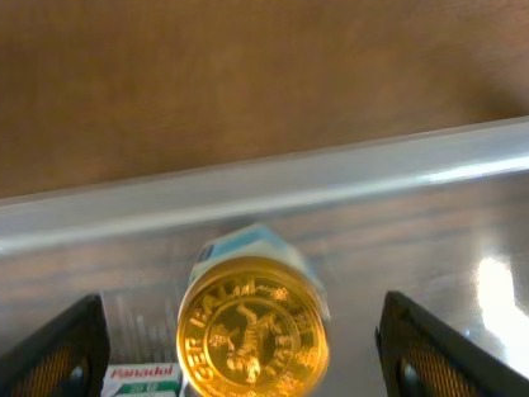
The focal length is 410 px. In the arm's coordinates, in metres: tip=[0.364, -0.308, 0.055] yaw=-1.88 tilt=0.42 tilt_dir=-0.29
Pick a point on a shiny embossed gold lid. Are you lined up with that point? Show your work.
Shiny embossed gold lid: pixel (250, 338)
Spot straight below the gripper: (243, 300)
Gap right in the picture: about 0.002 m
Gap up in the picture: about -0.009 m
Picture right, in the arm's axes = (cos(yaw), sin(yaw)) = (cos(-1.88), sin(-1.88)) = (-0.304, -0.953)
Picture up, in the arm's axes = (-sin(yaw), cos(yaw)) = (0.953, -0.304)
Move = gap right * picture right + gap up * picture up = 0.002 * (-0.304, -0.953) + (-0.009) * (0.953, -0.304) = (-0.009, 0.001) m
New position = tip + move = (0.364, -0.308) + (-0.009, 0.001) = (0.355, -0.307) m
Distance to move = sqrt((-0.009)^2 + 0.001^2) = 0.009 m
Lined up (within 0.02 m)? 0.009 < 0.02, so yes
